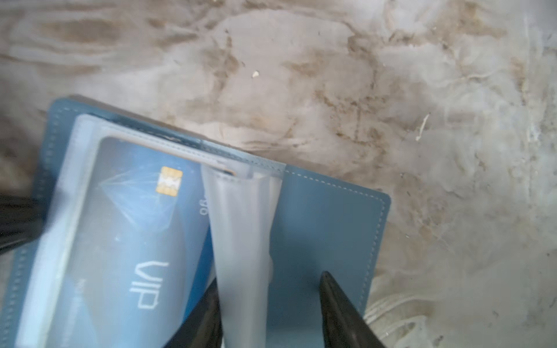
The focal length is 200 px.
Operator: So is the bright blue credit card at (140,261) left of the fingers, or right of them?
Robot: left
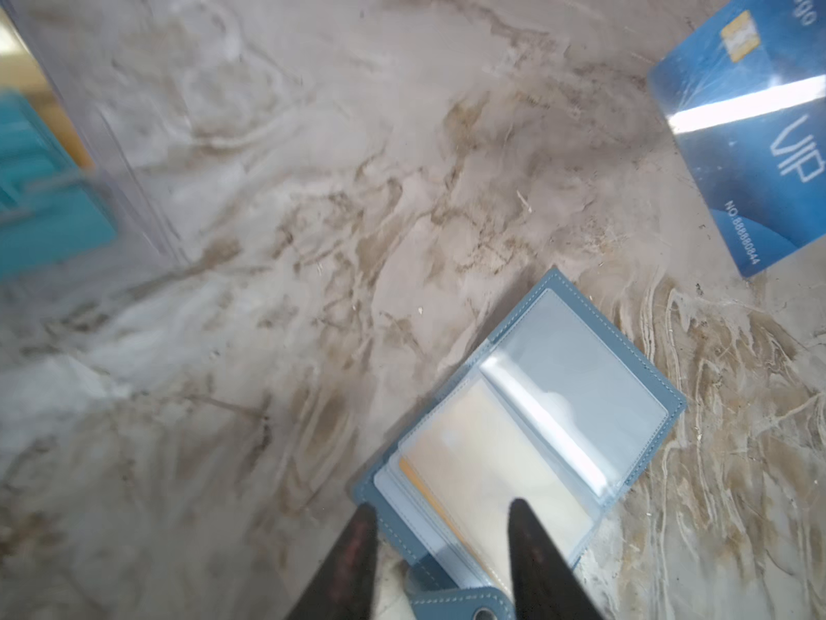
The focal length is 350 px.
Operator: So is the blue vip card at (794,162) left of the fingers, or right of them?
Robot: right
